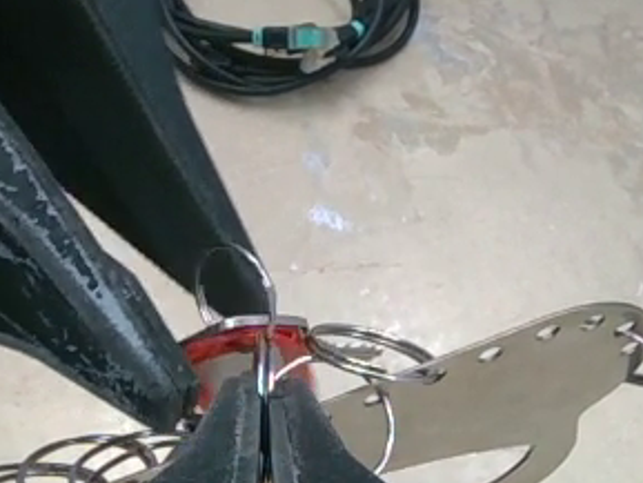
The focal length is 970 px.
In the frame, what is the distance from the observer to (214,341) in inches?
6.32

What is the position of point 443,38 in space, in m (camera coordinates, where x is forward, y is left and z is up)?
(0.576, -0.072, 0.121)

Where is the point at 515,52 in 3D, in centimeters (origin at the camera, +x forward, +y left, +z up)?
(57.5, -11.4, 11.3)

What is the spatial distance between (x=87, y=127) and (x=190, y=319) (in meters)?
0.32

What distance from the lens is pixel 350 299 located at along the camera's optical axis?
1.560 feet

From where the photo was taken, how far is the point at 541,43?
581 mm

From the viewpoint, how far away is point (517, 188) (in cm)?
52.0

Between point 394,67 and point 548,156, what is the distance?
101mm

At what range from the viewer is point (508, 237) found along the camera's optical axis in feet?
1.65

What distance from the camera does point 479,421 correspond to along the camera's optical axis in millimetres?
169

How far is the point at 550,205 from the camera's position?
516 mm

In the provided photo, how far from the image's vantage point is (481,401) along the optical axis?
0.545ft

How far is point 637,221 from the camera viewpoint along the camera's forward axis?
514mm

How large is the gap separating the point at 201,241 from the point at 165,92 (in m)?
0.03

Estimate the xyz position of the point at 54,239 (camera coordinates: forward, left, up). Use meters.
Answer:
(0.141, 0.040, 0.000)

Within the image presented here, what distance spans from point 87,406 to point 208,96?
19.0 cm
